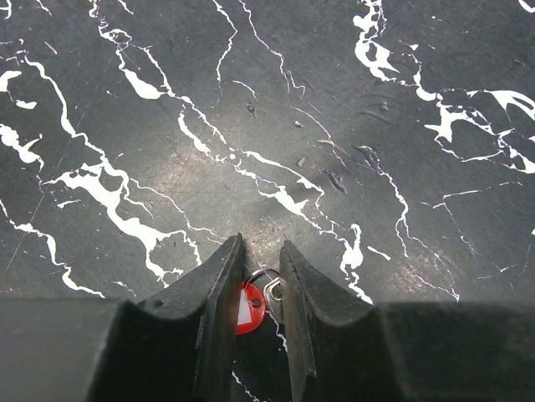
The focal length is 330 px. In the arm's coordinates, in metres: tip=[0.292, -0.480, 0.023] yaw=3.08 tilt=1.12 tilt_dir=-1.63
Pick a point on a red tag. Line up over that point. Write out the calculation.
Red tag: at (252, 311)
Spot straight below the gripper: (257, 246)
Error right in the image ≈ -0.002 m
Error up in the image ≈ -0.029 m
Image right, in the arm's axes = (cos(yaw), sin(yaw)) = (cos(3.08), sin(3.08)) = (-0.998, 0.062)
Image up, in the arm's axes = (-sin(yaw), cos(yaw)) = (-0.062, -0.998)
Move = error right * image right + error up * image up = -0.002 * (-0.998, 0.062) + (-0.029) * (-0.062, -0.998) = (0.004, 0.029) m
Target = tip + move = (0.292, -0.480) + (0.004, 0.029) = (0.296, -0.451) m
Distance to move = sqrt(0.004^2 + 0.029^2) = 0.029 m
Lined up already (within 0.02 m)? 0.029 >= 0.02, so no
